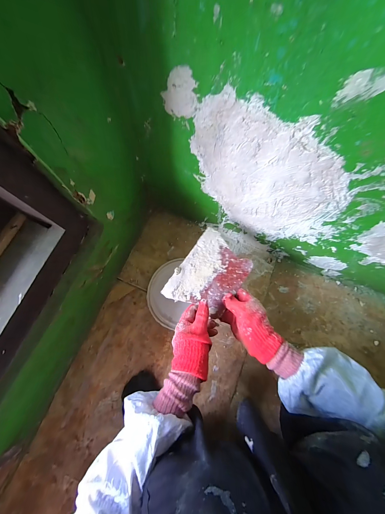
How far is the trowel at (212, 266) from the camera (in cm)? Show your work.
Opposite edges: (218, 231), (166, 298)
Actual size ≈ 17.3 cm
Size in the image = sqrt((218 - 166)^2 + (298 - 231)^2) = 85 px
Focal length ≈ 210 px
Distance from the camera = focal length * actual size / size in the image = 210 * 17.3 / 85 = 42.7 cm
